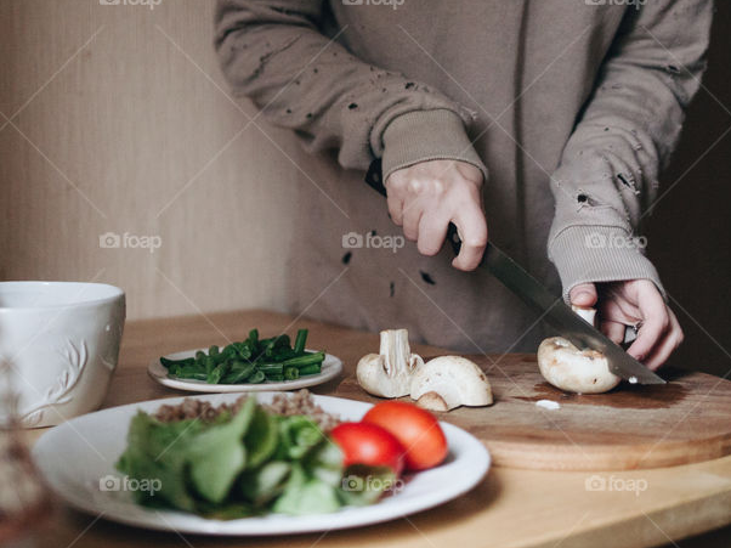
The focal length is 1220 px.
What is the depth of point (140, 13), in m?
1.303
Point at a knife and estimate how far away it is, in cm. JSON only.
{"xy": [543, 300], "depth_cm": 96.0}
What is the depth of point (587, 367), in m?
0.929
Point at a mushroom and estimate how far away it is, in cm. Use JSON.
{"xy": [574, 367], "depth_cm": 93.0}
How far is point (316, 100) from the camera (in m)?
1.186
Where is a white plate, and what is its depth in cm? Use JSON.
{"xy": [106, 439], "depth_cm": 74.5}
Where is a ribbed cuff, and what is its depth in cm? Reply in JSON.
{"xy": [600, 256], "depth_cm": 106.7}
